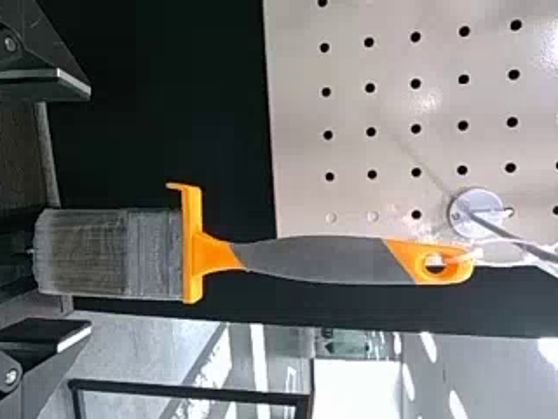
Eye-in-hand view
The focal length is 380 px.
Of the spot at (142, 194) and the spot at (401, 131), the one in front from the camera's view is the spot at (401, 131).
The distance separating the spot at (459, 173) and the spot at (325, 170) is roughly 9.4 centimetres.
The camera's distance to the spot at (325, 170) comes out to 28.4 centimetres.
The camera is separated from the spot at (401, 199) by 27.7 centimetres.
